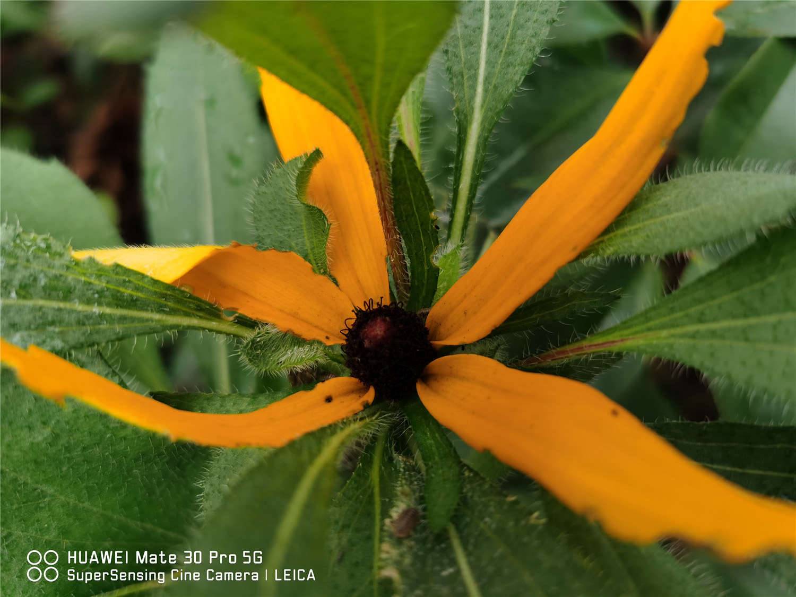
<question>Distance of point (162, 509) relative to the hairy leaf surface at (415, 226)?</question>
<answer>around 5.4 centimeters</answer>
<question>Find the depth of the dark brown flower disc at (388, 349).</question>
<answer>around 11.7 centimeters</answer>
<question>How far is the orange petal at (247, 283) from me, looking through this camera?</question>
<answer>around 12.4 centimeters</answer>
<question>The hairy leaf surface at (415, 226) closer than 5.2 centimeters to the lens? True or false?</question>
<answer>false</answer>
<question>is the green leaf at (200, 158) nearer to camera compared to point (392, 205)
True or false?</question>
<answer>false</answer>
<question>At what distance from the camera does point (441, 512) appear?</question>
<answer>around 10.5 centimeters</answer>
